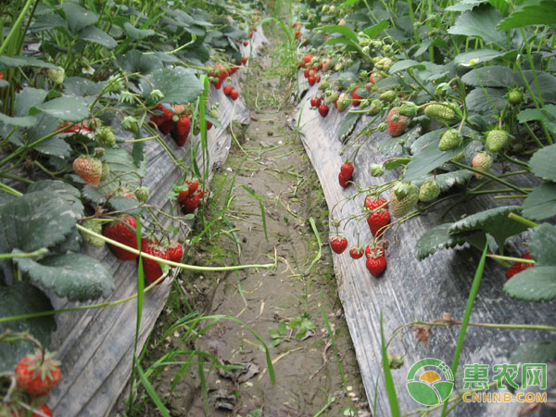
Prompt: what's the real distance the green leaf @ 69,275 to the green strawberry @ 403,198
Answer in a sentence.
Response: The straight-line distance between the green leaf @ 69,275 and the green strawberry @ 403,198 is 35.9 centimeters.

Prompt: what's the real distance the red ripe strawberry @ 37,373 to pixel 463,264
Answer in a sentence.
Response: The straight-line distance between the red ripe strawberry @ 37,373 and pixel 463,264 is 40.6 centimeters.

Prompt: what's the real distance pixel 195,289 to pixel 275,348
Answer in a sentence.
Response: The straight-line distance between pixel 195,289 and pixel 275,348 is 14.6 centimeters.

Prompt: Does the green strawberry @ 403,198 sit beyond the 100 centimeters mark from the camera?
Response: No

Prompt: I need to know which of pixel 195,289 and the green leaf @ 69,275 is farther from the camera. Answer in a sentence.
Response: Depth comparison of pixel 195,289 and the green leaf @ 69,275: the farther is pixel 195,289.

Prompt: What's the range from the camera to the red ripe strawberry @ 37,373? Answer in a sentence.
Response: Measured from the camera, the red ripe strawberry @ 37,373 is 53.5 centimeters away.

